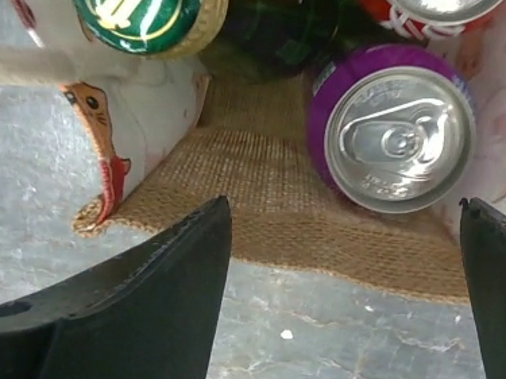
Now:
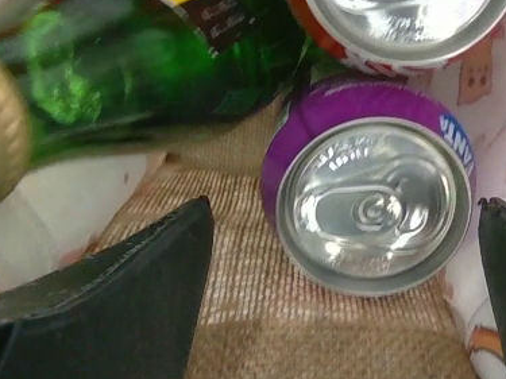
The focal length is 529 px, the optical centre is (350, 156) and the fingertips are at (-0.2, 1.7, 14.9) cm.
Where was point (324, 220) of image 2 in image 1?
[360, 147]
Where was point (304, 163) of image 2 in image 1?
[350, 100]
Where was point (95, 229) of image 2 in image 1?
[166, 146]
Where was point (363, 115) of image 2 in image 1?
[398, 64]
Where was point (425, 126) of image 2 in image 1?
[445, 77]
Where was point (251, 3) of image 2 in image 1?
out of view
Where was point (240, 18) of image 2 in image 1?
out of view
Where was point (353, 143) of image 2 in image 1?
[389, 86]
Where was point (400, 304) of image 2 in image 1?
[413, 222]
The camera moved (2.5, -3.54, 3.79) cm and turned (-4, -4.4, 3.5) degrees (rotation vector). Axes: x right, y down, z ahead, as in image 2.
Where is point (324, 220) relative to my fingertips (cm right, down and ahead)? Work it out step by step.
Same point in image 1: (360, 147)
Lens distortion: small
Without the rotation = (360, 147) rotated by (4, 4.4, -3.5) degrees = (399, 108)
Parallax in y = 108 - 220 = -112 px
Pixels from centre = 108 - 156 = -48 px
Depth = (focal length * move down - pixels from centre * move ahead) / parallax = (529 * (-3.54) - (-48) * 3.79) / (-112) = (-1872.66 - (-181.92)) / (-112) = -1690.74 / (-112) = 15.1 cm
Right of the camera = (x - centre x) * depth / focal length = (324 - 350) * 15.1 / 529 = -0.7 cm
Down from the camera = (y - centre y) * depth / focal length = (220 - 156) * 15.1 / 529 = 1.8 cm
From the fingertips = (right, down, depth) - fingertips = (-0.7, 1.8, 15.1) - (-0.2, 1.7, 14.9) = (-0.5, 0.1, 0.2) cm
Between the fingers? yes
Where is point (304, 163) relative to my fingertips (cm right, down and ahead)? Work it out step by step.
Same point in image 1: (350, 100)
Lens distortion: small
Without the rotation = (350, 100) rotated by (4, 4.4, -3.5) degrees = (386, 61)
Parallax in y = 61 - 163 = -102 px
Pixels from centre = 61 - 156 = -95 px
Depth = (focal length * move down - pixels from centre * move ahead) / parallax = (529 * (-3.54) - (-95) * 3.79) / (-102) = (-1872.66 - (-360.05)) / (-102) = -1512.61 / (-102) = 14.8 cm
Right of the camera = (x - centre x) * depth / focal length = (304 - 350) * 14.8 / 529 = -1.3 cm
Down from the camera = (y - centre y) * depth / focal length = (163 - 156) * 14.8 / 529 = 0.2 cm
From the fingertips = (right, down, depth) - fingertips = (-1.3, 0.2, 14.8) - (-0.2, 1.7, 14.9) = (-1.1, -1.5, -0.1) cm
Between the fingers? maybe
